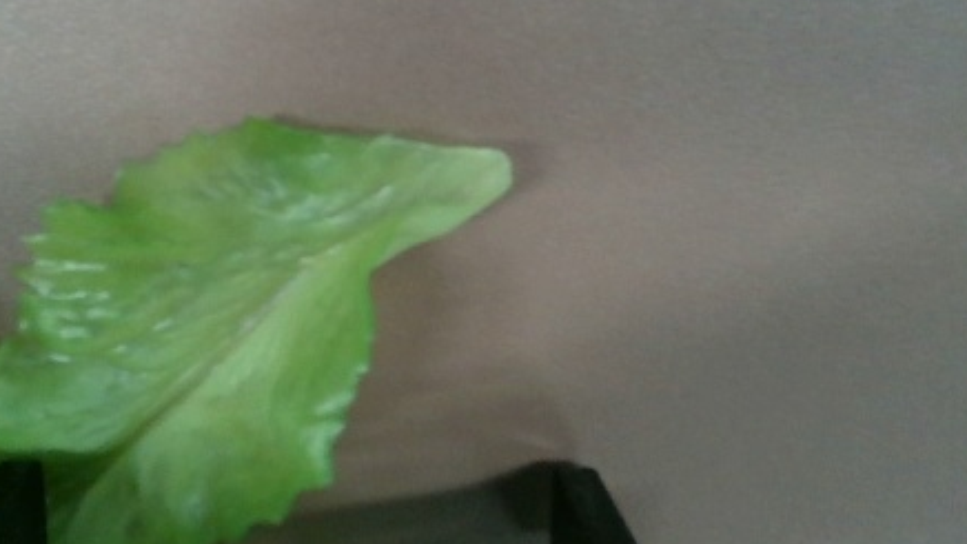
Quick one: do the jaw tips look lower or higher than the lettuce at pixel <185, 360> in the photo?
Lower.
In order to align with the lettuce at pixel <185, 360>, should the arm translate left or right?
Left.
